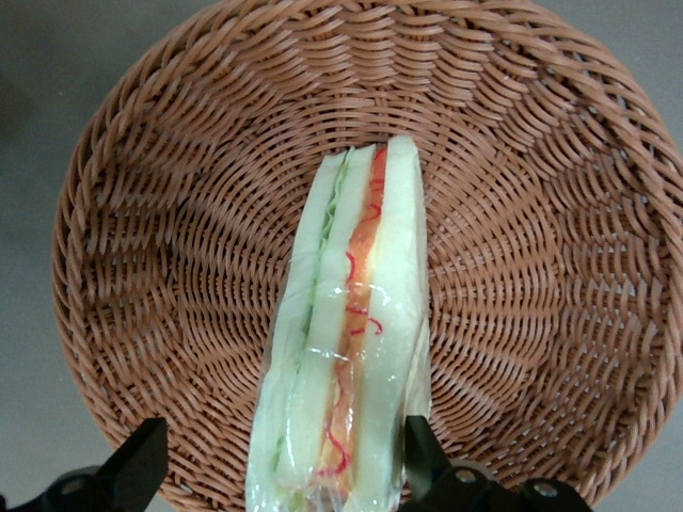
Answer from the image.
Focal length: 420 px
[request] Find the distance between point [115, 223] and the camera. Report lengths in centimetres. No need to be exact. Answer in a sentence.
[reply] It's about 20 centimetres away.
[request] Tell me how far into the scene point [538, 306] sits, measured from the camera. Report lengths in centimetres. No need to be exact. Answer in a sentence.
[reply] Its depth is about 22 centimetres.
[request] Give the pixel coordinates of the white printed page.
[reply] I don't see a white printed page.
